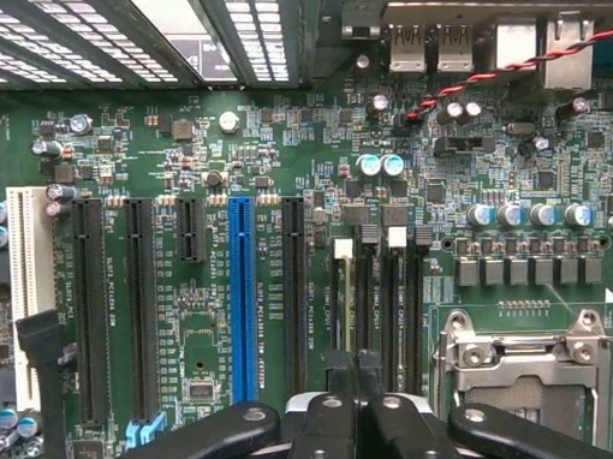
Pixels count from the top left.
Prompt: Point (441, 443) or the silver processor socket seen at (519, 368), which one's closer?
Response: point (441, 443)

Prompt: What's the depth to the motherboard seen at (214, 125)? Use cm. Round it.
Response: Close to 19cm.

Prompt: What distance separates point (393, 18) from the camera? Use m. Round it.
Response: Around 0.16m.

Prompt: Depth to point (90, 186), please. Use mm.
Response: It's roughly 193mm from the lens.

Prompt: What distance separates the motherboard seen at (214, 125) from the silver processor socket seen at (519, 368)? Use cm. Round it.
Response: I'd say 16cm.

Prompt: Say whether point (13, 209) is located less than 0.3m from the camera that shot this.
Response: yes

